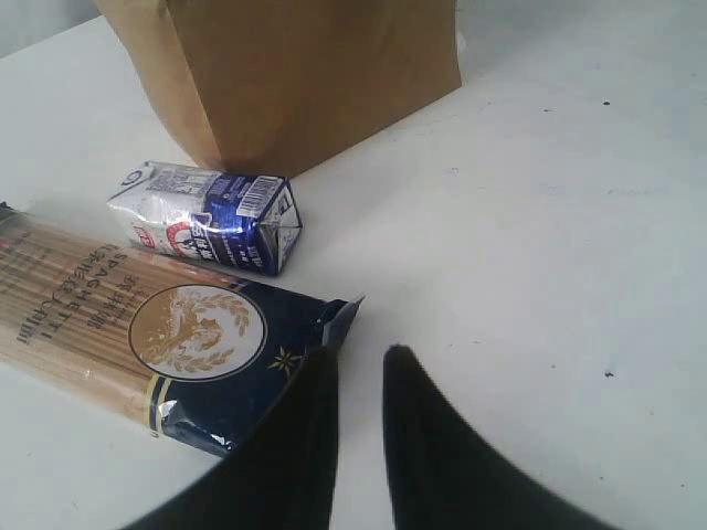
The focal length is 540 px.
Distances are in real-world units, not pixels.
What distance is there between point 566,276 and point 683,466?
10.4 centimetres

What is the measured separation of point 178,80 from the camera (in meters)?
0.31

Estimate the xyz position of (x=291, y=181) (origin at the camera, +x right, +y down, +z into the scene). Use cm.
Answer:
(-4.3, -4.2, 38.7)

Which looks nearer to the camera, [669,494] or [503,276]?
[669,494]

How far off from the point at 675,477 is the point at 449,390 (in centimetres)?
9.2

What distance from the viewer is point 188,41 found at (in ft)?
0.96

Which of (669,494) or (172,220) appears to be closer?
(669,494)

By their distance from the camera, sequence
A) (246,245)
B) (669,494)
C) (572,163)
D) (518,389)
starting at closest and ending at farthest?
1. (669,494)
2. (518,389)
3. (246,245)
4. (572,163)

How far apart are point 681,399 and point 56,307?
30.4cm

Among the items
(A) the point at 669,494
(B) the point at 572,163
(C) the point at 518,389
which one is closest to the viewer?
(A) the point at 669,494

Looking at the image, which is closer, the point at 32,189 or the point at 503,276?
the point at 503,276

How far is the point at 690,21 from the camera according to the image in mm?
481

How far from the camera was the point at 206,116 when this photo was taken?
32.0 cm

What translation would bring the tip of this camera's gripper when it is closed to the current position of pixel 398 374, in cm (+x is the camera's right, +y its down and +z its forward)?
(0.7, -0.7, -2.0)

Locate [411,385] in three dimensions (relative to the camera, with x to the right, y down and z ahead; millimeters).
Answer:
(11, 26, 96)

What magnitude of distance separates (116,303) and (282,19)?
180 mm

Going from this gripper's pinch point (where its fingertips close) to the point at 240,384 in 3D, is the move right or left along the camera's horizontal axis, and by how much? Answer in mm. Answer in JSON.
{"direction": "left", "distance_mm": 51}

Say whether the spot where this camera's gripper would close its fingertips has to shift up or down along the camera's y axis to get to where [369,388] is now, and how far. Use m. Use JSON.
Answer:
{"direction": "down", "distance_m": 0.038}

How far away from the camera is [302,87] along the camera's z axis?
34.6cm

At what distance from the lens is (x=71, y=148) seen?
1.515 feet

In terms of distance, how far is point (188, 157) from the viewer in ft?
1.40

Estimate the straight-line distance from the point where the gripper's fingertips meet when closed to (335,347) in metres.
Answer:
0.14

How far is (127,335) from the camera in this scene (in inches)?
10.58

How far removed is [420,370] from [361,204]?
0.858 ft

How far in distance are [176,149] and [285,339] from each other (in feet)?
0.80

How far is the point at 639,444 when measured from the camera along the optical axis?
22.4cm

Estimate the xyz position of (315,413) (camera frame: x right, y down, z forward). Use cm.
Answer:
(-0.6, 2.8, 8.7)
